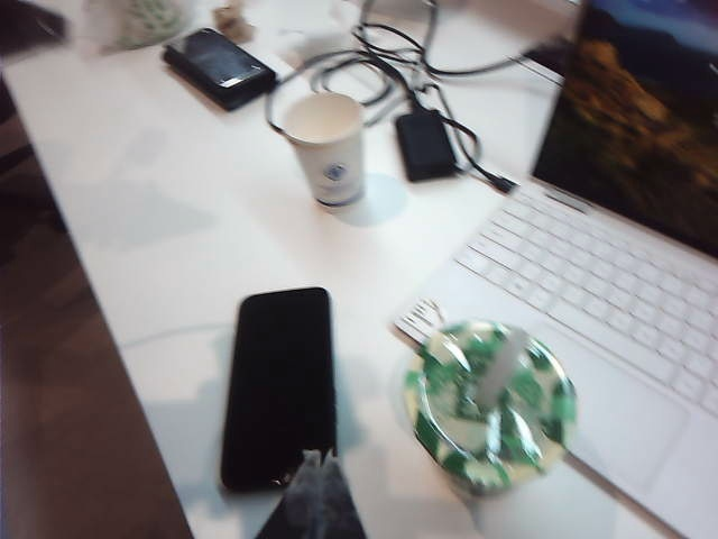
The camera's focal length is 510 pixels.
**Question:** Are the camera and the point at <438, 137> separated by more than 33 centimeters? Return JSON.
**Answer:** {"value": true}

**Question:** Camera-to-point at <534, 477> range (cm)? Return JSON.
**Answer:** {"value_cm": 24.9}

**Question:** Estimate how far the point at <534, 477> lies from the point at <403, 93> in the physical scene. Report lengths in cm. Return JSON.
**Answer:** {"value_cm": 48.4}

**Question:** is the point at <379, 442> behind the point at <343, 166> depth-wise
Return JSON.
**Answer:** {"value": false}

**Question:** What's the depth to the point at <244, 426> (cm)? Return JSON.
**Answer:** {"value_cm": 37.1}

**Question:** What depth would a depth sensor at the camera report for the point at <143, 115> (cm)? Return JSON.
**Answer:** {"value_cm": 65.4}

